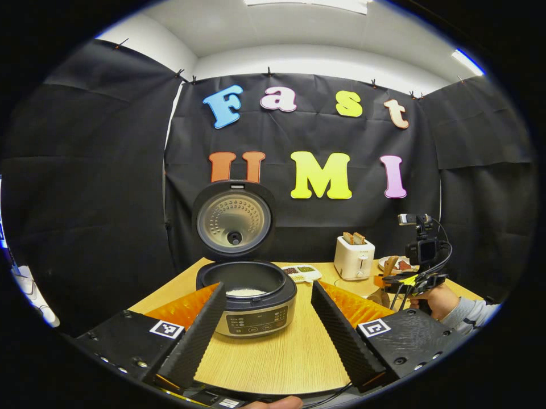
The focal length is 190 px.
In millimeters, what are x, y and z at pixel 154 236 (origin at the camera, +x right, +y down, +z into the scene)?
(-640, 194, 817)

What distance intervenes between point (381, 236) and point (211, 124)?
1.209 metres

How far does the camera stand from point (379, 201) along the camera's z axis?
870mm

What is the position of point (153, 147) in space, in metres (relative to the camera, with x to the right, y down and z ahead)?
(-0.652, -0.357, 0.791)

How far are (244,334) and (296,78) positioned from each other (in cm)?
141.7

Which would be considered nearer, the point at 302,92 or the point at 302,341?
the point at 302,341

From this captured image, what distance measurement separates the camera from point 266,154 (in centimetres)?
93.8

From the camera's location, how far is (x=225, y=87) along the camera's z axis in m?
0.925

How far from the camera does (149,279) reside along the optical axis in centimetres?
73.8

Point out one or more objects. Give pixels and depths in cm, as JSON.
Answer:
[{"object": "rice cooker", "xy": [252, 309], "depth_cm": 26.9}]

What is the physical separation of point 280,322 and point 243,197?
1.096 feet

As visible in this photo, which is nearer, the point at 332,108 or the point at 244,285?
the point at 244,285

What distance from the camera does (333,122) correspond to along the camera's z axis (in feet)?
3.013

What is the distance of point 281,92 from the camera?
93.2 centimetres

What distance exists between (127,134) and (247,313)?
981 mm

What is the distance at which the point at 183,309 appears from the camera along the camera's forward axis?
0.090 metres

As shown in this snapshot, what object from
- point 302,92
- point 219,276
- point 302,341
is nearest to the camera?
point 302,341

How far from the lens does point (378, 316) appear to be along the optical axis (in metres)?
0.075
